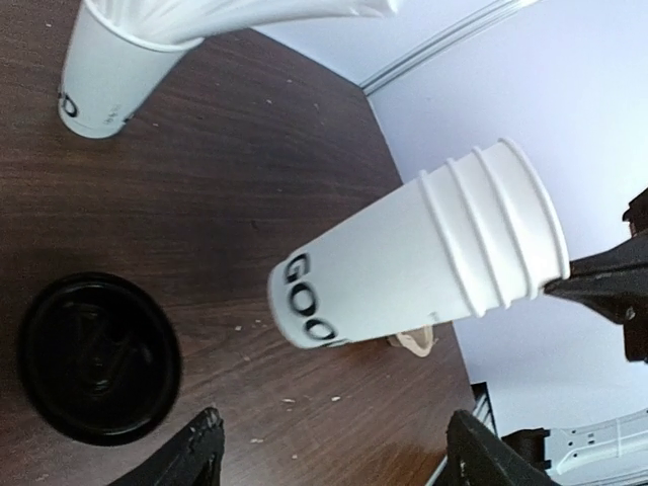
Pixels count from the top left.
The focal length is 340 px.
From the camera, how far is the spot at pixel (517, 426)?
57.8 centimetres
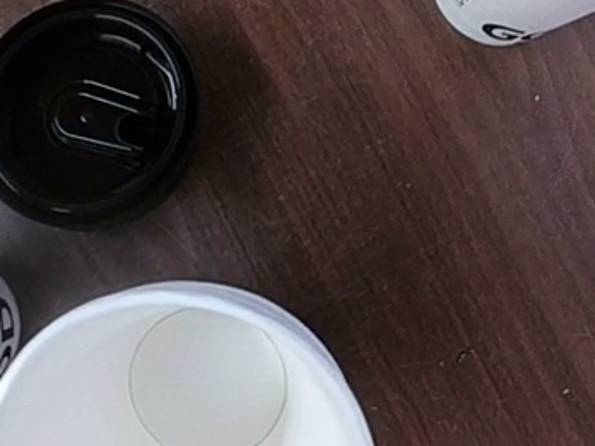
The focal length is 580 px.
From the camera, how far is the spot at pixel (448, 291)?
26.0 centimetres
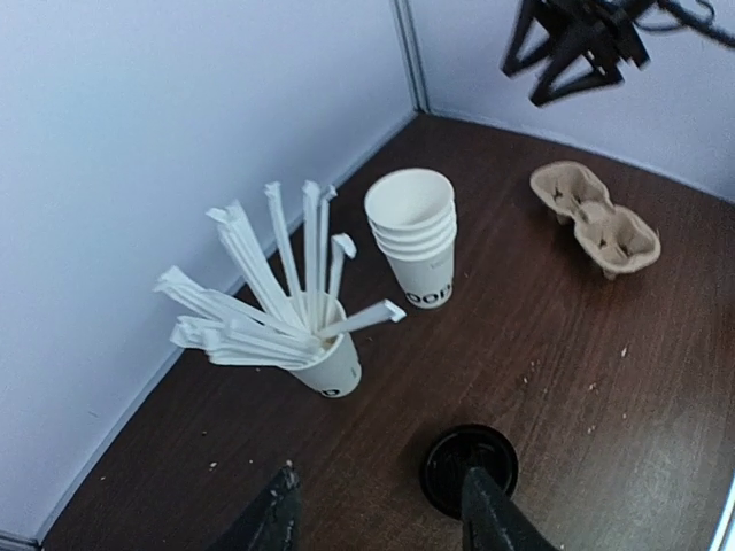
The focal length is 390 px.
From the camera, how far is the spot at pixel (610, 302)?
42.0 centimetres
